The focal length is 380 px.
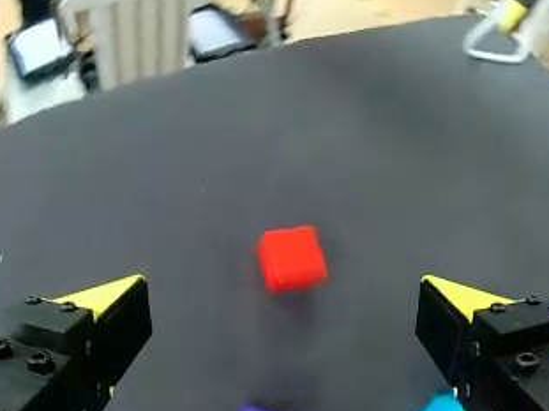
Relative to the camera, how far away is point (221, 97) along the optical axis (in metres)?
0.301

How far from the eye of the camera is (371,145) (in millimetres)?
305

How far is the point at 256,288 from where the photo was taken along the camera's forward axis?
22.8 centimetres

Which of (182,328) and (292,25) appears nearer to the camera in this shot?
(182,328)

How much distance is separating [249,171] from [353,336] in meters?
0.135

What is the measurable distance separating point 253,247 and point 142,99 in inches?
6.04

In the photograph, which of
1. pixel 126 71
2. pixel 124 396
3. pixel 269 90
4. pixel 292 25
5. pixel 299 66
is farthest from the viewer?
pixel 292 25

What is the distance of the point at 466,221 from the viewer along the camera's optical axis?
28.4cm

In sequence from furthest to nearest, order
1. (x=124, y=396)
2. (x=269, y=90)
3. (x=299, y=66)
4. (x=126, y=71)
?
(x=126, y=71), (x=299, y=66), (x=269, y=90), (x=124, y=396)

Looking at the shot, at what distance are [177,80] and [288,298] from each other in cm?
20.3

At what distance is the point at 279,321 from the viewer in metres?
0.220

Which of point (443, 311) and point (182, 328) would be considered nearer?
point (443, 311)

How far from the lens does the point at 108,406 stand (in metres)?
0.174

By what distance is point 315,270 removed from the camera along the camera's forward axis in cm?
21.2

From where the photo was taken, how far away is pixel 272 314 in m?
0.222

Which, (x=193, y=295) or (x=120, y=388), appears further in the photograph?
(x=193, y=295)

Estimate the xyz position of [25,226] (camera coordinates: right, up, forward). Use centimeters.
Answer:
(-16.8, -2.0, 21.2)

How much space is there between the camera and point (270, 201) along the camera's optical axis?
0.857 feet

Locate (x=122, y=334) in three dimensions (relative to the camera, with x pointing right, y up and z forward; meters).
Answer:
(-0.040, -0.035, 0.089)

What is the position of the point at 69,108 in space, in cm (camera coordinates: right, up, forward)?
(-16.9, 7.3, 26.5)

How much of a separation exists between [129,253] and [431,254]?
211 mm

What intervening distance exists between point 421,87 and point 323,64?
0.110 m

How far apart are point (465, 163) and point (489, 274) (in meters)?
0.112
